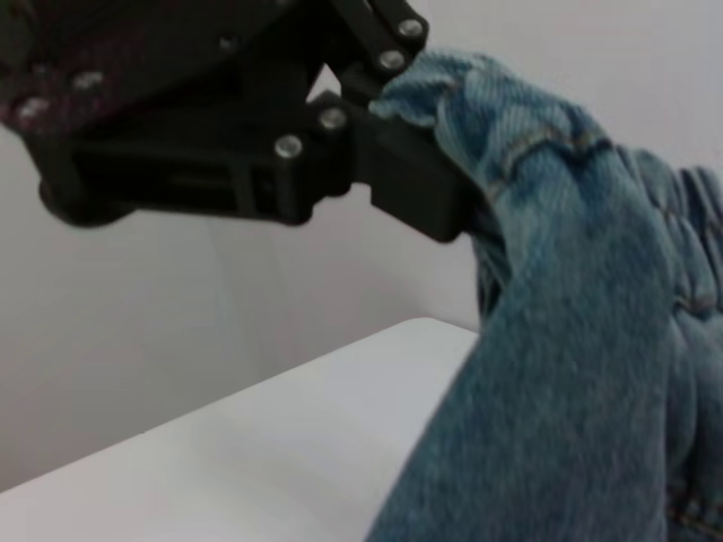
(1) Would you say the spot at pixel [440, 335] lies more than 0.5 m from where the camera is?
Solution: yes
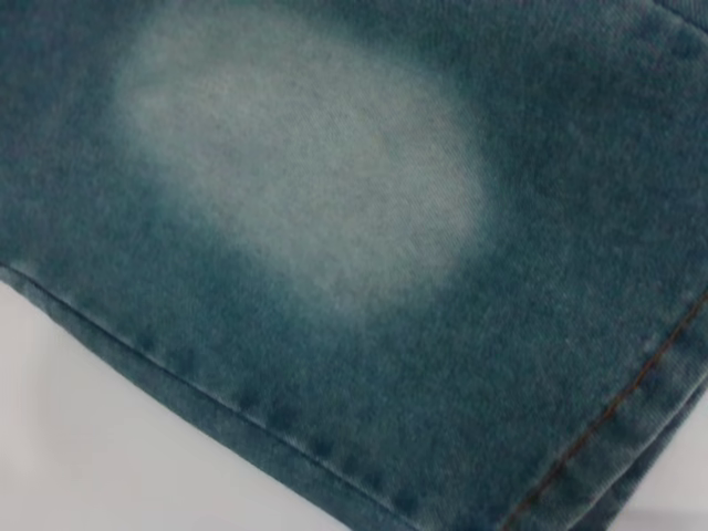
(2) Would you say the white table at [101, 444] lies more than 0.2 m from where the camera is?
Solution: yes
